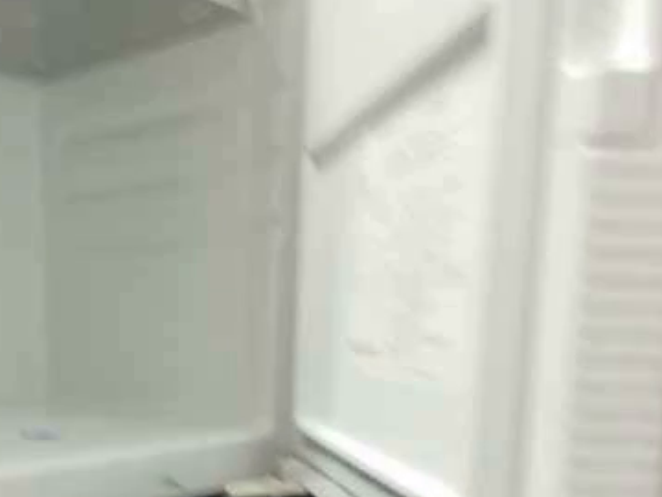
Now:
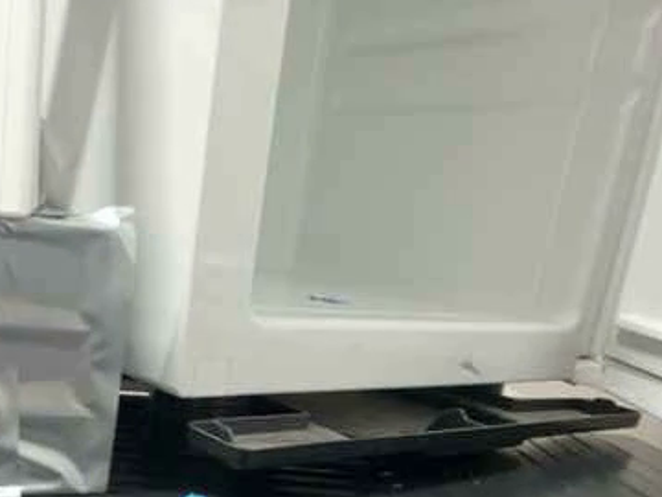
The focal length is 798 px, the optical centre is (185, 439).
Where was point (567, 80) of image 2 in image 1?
[228, 222]
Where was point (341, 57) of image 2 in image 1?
[54, 206]
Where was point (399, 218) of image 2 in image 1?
[123, 345]
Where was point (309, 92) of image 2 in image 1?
[32, 238]
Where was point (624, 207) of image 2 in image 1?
[287, 327]
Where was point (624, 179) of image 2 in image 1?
[283, 304]
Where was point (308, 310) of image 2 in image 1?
[1, 455]
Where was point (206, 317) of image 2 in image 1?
out of view
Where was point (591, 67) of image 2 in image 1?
[243, 211]
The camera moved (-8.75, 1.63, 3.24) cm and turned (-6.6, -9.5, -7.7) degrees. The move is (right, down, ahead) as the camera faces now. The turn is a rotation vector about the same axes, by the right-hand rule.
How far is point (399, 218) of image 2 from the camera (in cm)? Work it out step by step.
Match in image 1: (123, 345)
Lens distortion: small
With the camera's turn undone = (123, 345) rotated by (6.6, 9.5, 7.7) degrees = (275, 251)
Disparity in x = 275 - 399 = -124 px
Pixels from centre = 275 - 185 = 90 px
Depth = (focal length * move right - pixels from centre * move ahead) / disparity = (798 * (-8.75) - 90 * 3.24) / (-124) = (-6982.5 - 291.6) / (-124) = -7274.1 / (-124) = 58.7 cm
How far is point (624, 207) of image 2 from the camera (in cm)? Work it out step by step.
Match in image 1: (287, 327)
Lens distortion: too large to triangulate
Depth by eye ~ 47.4 cm
